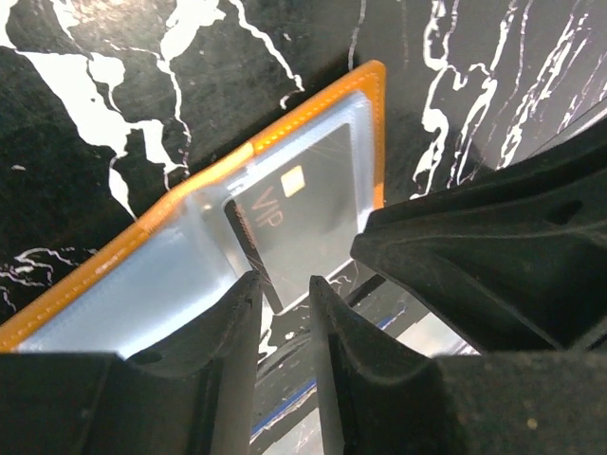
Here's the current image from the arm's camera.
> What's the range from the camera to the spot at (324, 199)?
~16.5 centimeters.
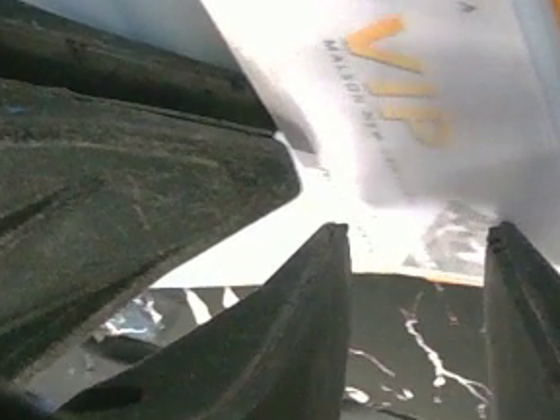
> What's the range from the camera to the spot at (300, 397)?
~10.1 centimeters.
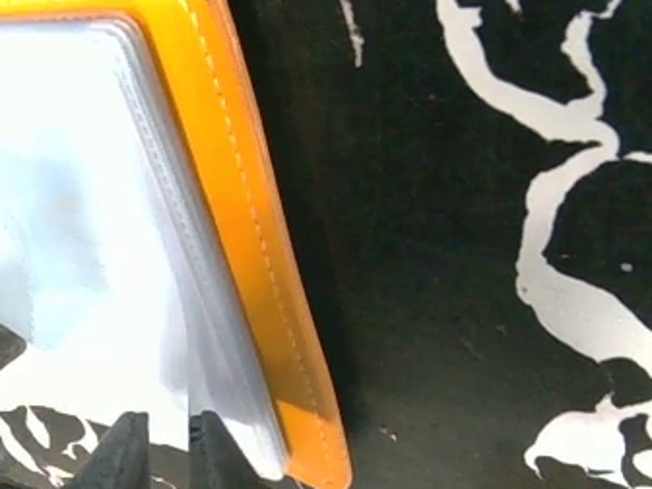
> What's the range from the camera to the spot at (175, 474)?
~20.2 centimeters.
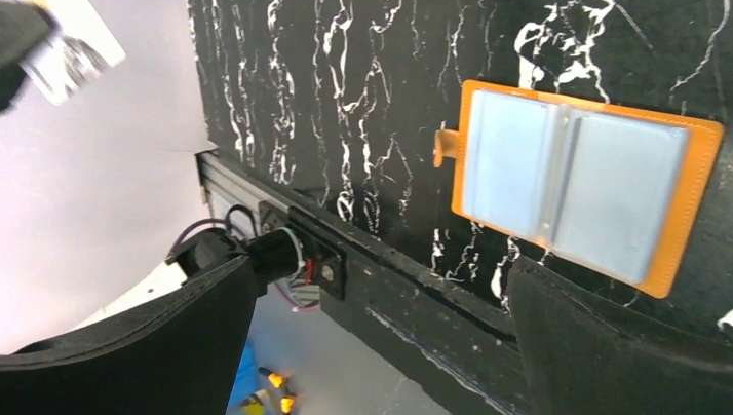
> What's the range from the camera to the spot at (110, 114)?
~67.7 centimeters.
